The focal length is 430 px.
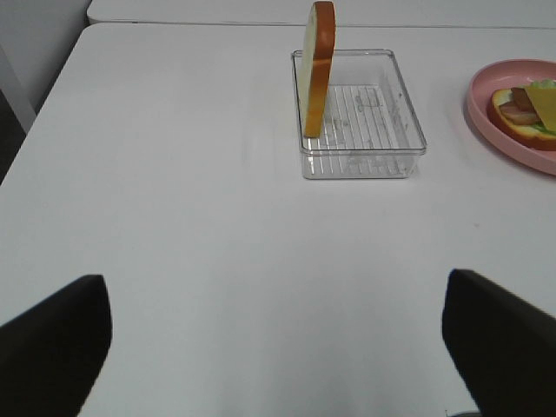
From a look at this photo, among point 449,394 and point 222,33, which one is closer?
point 449,394

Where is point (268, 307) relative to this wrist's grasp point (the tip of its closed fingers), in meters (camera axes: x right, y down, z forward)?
(-0.006, 0.072, 0.259)

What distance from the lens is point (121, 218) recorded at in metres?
0.440

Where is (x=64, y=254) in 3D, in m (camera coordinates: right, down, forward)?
(-0.202, 0.062, 0.412)

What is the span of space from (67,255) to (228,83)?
1.010 feet

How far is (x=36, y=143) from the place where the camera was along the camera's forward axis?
510mm

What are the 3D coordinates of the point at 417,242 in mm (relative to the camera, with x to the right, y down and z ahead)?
(140, 53, 427)

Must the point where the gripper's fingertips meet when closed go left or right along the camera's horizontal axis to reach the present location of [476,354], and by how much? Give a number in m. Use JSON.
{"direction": "right", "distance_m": 0.049}

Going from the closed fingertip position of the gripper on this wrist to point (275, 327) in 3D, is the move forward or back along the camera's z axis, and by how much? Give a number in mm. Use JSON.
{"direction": "forward", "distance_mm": 247}

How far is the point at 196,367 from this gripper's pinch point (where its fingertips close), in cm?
25.8

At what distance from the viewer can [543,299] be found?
1.273 feet

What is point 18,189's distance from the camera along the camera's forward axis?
1.521ft

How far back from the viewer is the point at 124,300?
0.382m

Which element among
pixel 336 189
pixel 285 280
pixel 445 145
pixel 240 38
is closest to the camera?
pixel 285 280

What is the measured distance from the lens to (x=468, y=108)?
0.541 metres

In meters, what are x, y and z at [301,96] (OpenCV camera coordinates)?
(0.030, -0.114, 0.525)

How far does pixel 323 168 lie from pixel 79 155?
0.921 feet

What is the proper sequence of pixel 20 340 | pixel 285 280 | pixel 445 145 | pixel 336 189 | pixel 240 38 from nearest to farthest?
pixel 20 340, pixel 285 280, pixel 336 189, pixel 445 145, pixel 240 38

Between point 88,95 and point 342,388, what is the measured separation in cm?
47.3

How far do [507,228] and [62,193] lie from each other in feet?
1.525

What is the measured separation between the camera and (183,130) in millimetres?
529

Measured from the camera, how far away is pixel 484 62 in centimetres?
63.6

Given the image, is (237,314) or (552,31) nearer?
(237,314)

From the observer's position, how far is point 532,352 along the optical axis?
0.085 metres

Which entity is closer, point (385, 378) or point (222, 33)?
point (385, 378)

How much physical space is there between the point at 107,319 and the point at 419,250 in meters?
0.355

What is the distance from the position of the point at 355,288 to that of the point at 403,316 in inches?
1.82
